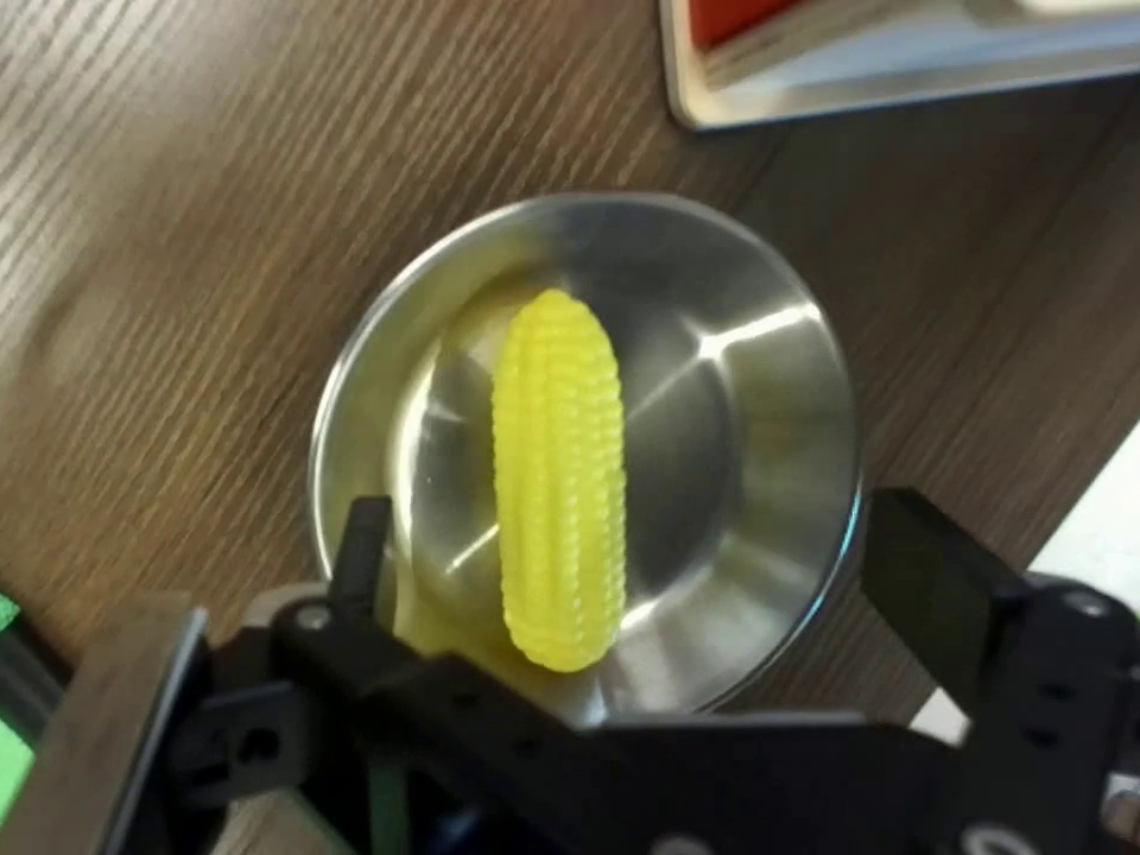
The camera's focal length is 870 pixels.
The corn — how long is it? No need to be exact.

4 inches

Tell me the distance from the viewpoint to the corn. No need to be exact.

8 inches

